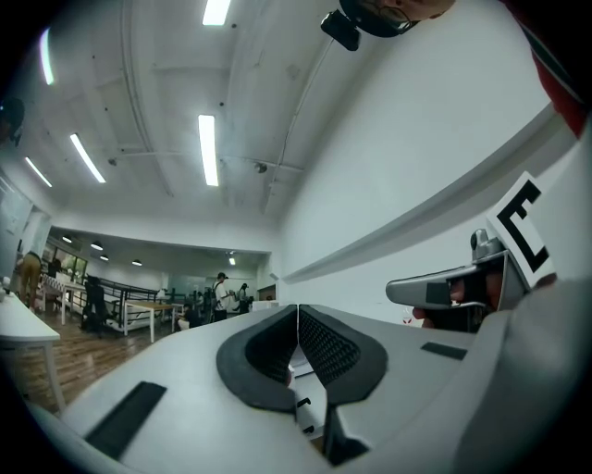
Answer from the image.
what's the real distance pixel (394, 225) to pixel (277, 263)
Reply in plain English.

~8.7 ft

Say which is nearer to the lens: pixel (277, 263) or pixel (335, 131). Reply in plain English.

The closer one is pixel (335, 131).

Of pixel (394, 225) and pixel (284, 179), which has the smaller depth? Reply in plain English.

Pixel (394, 225) is in front.

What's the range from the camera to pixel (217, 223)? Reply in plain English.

It's roughly 9.7 ft from the lens.

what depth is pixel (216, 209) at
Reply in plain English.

The camera is 10.0 ft from pixel (216, 209).

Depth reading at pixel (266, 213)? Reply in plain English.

Looks like 11.1 ft.

